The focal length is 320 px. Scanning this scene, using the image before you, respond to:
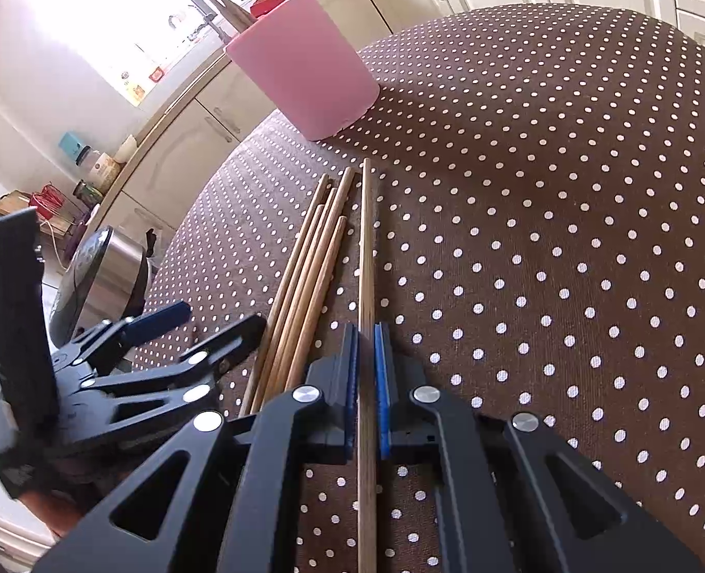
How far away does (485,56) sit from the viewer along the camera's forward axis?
0.17 m

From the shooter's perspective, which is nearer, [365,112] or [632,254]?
[632,254]

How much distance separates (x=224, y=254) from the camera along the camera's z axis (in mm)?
235

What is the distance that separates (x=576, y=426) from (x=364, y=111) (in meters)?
0.24

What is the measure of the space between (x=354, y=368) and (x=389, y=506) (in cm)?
5.4

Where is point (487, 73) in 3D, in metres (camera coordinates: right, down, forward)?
(0.089, -0.139, 0.161)

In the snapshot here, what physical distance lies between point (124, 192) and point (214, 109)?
443 mm

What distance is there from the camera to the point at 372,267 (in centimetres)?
14.4

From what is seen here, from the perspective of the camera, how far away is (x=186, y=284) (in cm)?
25.6

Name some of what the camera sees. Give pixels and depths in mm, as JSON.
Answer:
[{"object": "pink cup", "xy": [303, 76], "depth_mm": 182}, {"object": "single chopstick", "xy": [366, 256], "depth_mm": 146}, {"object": "loose chopsticks", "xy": [303, 287], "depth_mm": 157}]

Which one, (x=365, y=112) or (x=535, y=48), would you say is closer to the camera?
(x=535, y=48)

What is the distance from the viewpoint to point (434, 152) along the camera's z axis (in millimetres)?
156

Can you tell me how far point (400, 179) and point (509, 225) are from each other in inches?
2.70

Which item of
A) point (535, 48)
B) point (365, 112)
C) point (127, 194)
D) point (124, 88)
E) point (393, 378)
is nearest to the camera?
point (393, 378)

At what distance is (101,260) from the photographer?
550 millimetres

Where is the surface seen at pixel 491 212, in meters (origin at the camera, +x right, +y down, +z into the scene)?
(0.058, -0.030, 0.122)

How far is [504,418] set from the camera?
0.286 ft

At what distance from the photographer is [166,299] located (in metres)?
0.27
